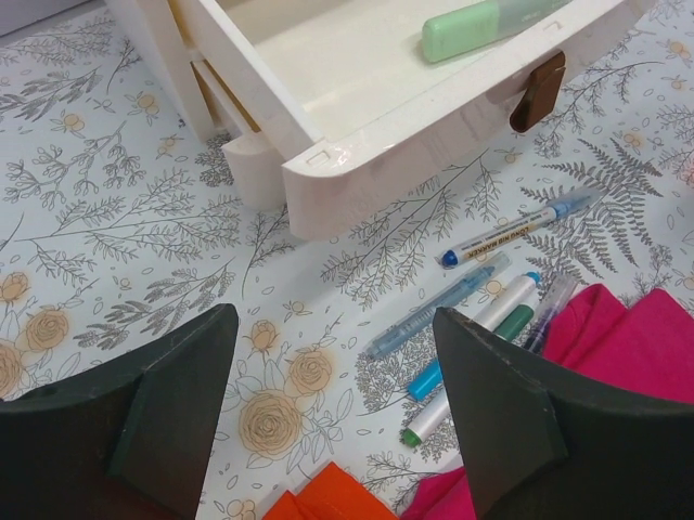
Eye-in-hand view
Would you say the surface at column 370, row 183 is behind the surface at column 656, row 309, depth-wise, from the camera's view? True or false?
false
Is the surface at column 457, row 226 nearer to the camera than the surface at column 409, row 445, or the other way round?
It looks like the surface at column 409, row 445 is nearer.
Guess how far the surface at column 355, row 41 is from the lens.
Approximately 25.5 cm.
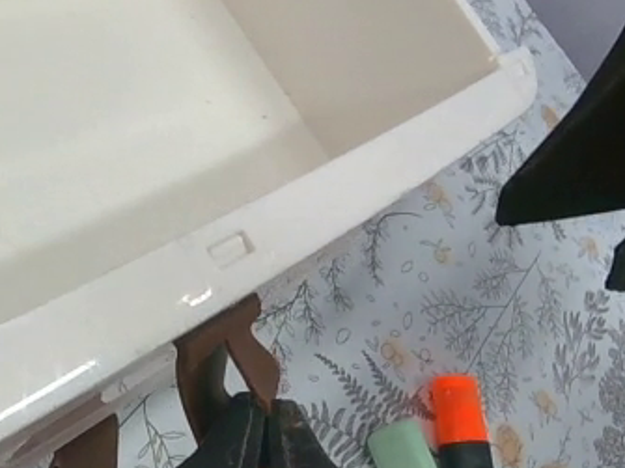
Would you say the surface at column 390, row 457 is behind the surface at column 249, row 235, depth-wise, from the camera's view? True or false?
true
Is the surface at column 364, row 101 nearer to the camera than the surface at column 362, row 422, or the other way round?
It looks like the surface at column 364, row 101 is nearer.
Guess how far the surface at column 112, row 239 is from the lens.
Approximately 22.5 cm.
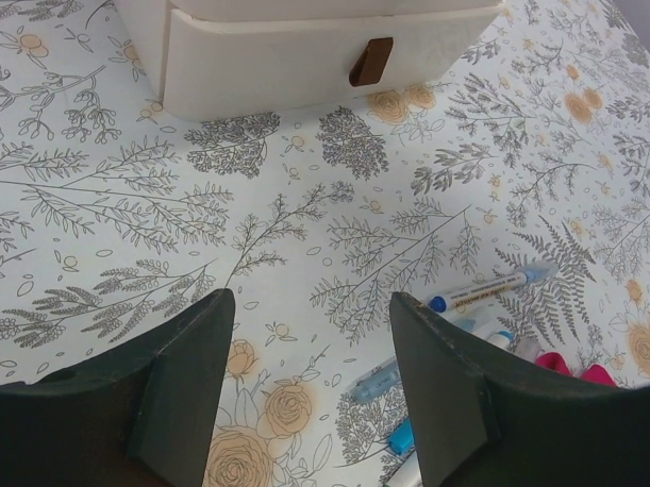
Would you say the surface at column 409, row 321 is behind the surface at column 25, row 192, depth-wise, from the camera's view? True or false?
false
Is the surface at column 66, row 296 nearer to the camera than the surface at column 409, row 46, or the other way round?
It looks like the surface at column 66, row 296 is nearer.
Guess how far the surface at column 66, row 334 is from the lens.
Approximately 20.1 cm.
